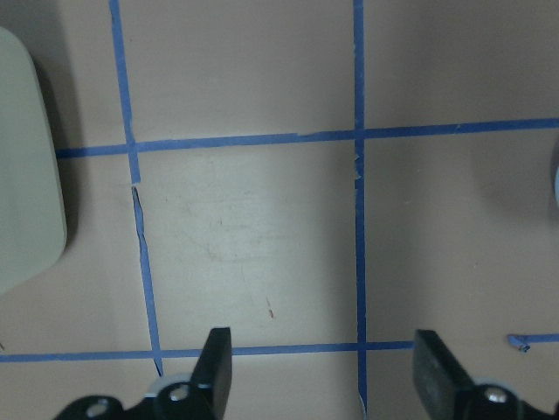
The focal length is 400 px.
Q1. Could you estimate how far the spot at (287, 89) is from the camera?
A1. 41.8 centimeters.

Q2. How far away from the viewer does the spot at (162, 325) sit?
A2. 47.8 centimeters.

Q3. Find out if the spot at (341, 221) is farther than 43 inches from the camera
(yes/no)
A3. No.

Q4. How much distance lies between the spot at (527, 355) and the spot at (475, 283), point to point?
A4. 11.0 centimeters.

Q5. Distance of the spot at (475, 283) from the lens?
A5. 45.1 centimeters.

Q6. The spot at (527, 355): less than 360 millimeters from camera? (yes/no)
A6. No.

